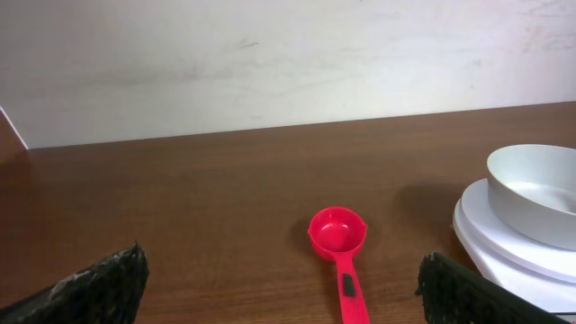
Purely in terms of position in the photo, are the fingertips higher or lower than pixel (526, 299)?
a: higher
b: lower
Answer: a
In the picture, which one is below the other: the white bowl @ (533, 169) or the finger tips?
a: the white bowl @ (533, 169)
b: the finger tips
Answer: b
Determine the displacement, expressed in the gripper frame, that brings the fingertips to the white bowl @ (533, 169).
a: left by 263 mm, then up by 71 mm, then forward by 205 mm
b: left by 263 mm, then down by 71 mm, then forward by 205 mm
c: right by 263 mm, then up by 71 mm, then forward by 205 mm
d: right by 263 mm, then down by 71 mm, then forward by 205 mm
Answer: d
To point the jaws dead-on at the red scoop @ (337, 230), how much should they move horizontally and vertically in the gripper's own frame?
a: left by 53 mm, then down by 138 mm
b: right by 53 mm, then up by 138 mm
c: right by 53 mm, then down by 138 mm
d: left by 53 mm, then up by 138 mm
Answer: c
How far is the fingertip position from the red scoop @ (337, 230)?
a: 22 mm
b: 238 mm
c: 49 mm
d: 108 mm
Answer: b
